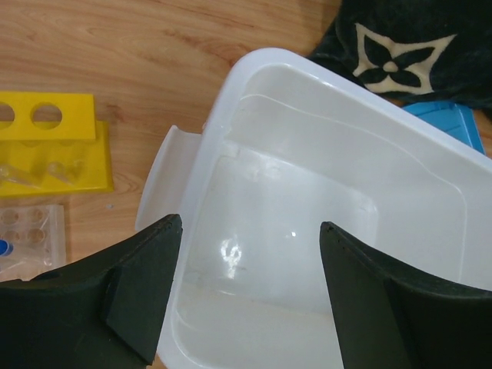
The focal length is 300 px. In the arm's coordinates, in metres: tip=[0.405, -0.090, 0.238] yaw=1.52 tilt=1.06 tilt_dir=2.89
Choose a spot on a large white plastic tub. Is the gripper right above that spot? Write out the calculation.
Large white plastic tub: pixel (300, 149)
Spot straight below the gripper: (186, 228)
Gap right in the picture ~ 0.121 m
Gap up in the picture ~ 0.097 m
Picture right, in the arm's axes = (cos(yaw), sin(yaw)) = (cos(1.52), sin(1.52)) = (0.051, 0.999)
Picture up, in the arm's axes = (-sin(yaw), cos(yaw)) = (-0.999, 0.051)
Move = gap right * picture right + gap up * picture up = 0.121 * (0.051, 0.999) + 0.097 * (-0.999, 0.051) = (-0.091, 0.126) m
New position = tip + move = (0.405, -0.090) + (-0.091, 0.126) = (0.314, 0.036) m
Distance to move = sqrt((-0.091)**2 + 0.126**2) = 0.155 m
Lined up (within 0.02 m)? 0.155 >= 0.02, so no
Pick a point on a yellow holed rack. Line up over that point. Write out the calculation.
Yellow holed rack: pixel (64, 147)
Spot straight below the gripper: (186, 228)
Gap right in the picture ~ -0.132 m
Gap up in the picture ~ 0.076 m
Picture right, in the arm's axes = (cos(yaw), sin(yaw)) = (cos(1.52), sin(1.52)) = (0.051, 0.999)
Picture up, in the arm's axes = (-sin(yaw), cos(yaw)) = (-0.999, 0.051)
Move = gap right * picture right + gap up * picture up = -0.132 * (0.051, 0.999) + 0.076 * (-0.999, 0.051) = (-0.083, -0.128) m
New position = tip + move = (0.405, -0.090) + (-0.083, -0.128) = (0.322, -0.218) m
Distance to move = sqrt((-0.083)**2 + (-0.128)**2) = 0.153 m
Already lined up (within 0.02 m)? 0.153 >= 0.02, so no
